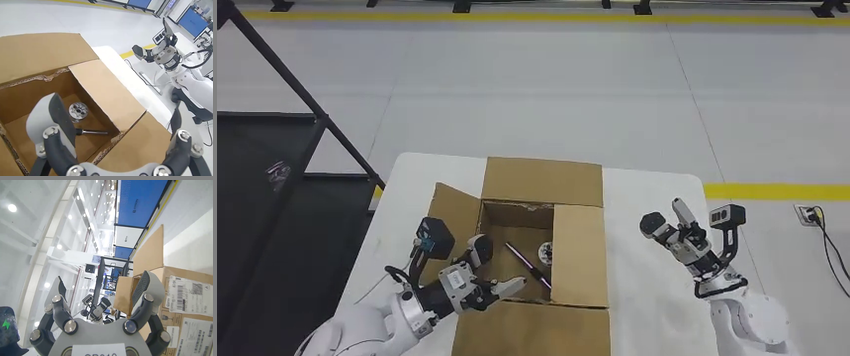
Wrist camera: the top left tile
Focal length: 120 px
From the viewpoint of this photo, the round metal disc at column 78, row 111 is 36.9 centimeters away.
The camera's distance to the surface at column 69, row 84 comes out to 39.2 centimeters.
The distance from the round metal disc at column 78, row 111 to the thin dark rod at column 94, row 132 is 9.2 centimeters.
Of the surface at column 27, row 110 and the surface at column 143, row 153, the lower depth value goes to the surface at column 143, row 153.
The surface at column 121, row 42 appears at a camera distance of 227.1 centimeters.
